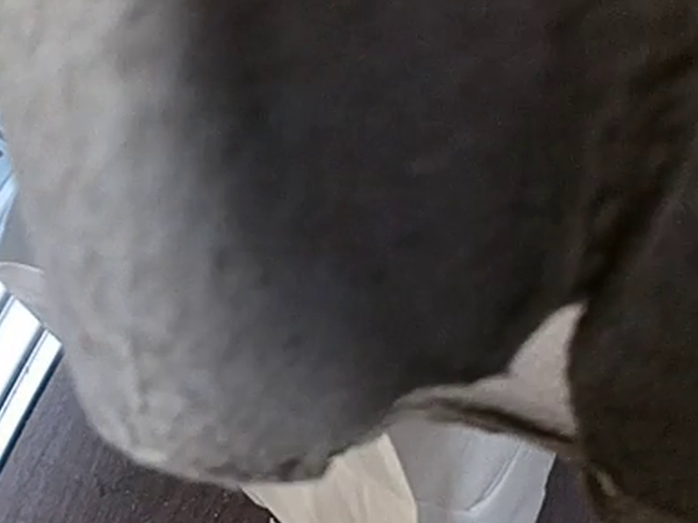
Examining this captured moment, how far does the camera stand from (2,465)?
0.299 meters

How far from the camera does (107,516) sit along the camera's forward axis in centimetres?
31.1

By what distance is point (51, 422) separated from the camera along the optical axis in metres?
0.315

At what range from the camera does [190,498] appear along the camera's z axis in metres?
0.327

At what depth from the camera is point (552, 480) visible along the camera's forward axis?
396 millimetres

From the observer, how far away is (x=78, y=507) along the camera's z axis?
30.7 cm

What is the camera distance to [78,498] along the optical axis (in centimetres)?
30.9

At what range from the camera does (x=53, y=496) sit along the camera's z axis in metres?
0.305
